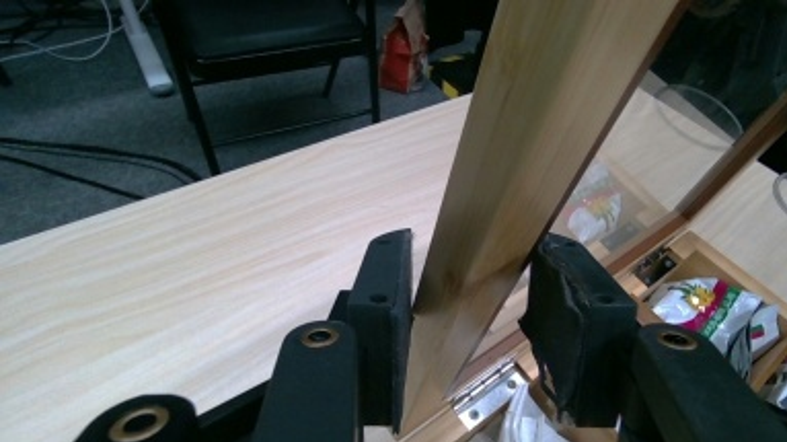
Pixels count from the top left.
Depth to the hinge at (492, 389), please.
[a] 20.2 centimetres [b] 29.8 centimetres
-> a
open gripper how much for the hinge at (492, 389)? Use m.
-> 0.015 metres.
